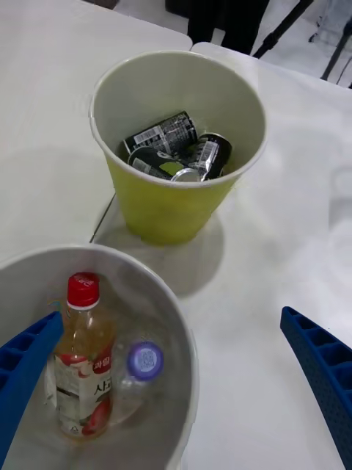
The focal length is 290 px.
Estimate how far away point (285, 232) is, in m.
0.538
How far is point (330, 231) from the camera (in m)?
0.549
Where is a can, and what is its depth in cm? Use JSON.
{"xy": [184, 174], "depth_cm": 33.0}
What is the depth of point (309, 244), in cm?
53.3
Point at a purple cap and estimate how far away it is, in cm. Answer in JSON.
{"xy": [144, 360], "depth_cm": 23.9}
